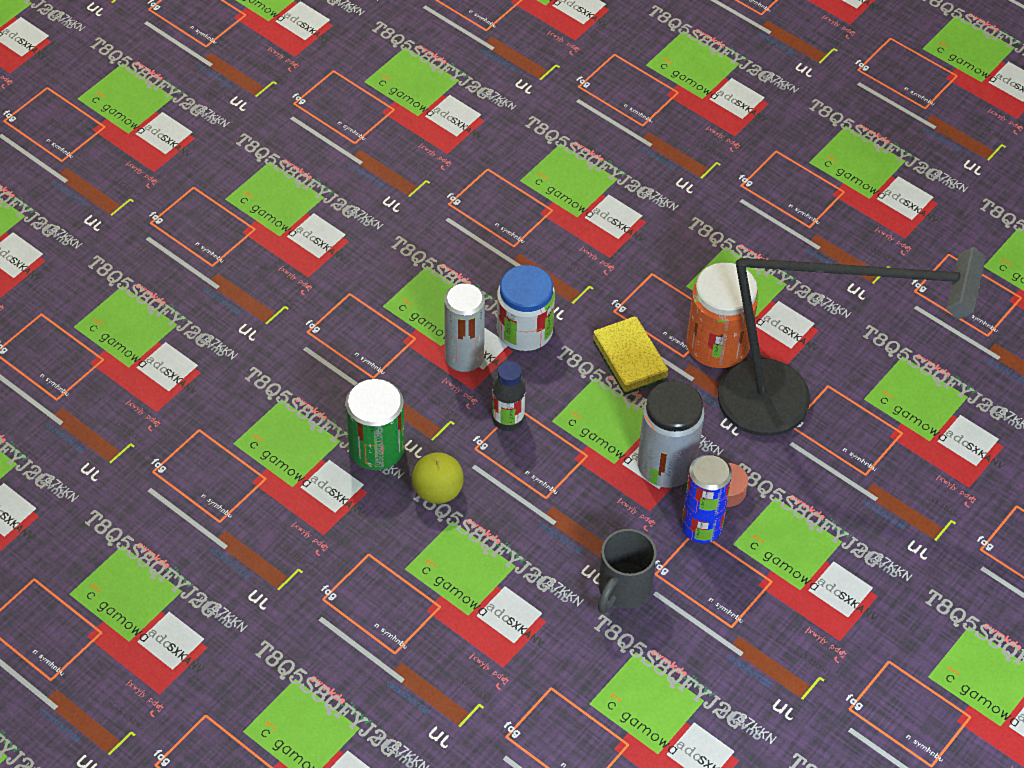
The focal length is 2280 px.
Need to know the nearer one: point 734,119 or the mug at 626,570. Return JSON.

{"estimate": "mug at 626,570"}

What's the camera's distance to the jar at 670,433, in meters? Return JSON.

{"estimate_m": 2.87}

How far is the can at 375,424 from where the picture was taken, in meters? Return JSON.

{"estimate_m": 2.89}

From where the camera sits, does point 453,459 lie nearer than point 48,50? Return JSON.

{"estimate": true}

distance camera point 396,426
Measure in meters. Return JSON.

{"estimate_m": 2.92}

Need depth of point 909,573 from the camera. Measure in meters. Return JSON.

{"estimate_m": 2.91}

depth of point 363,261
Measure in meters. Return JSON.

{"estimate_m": 3.18}

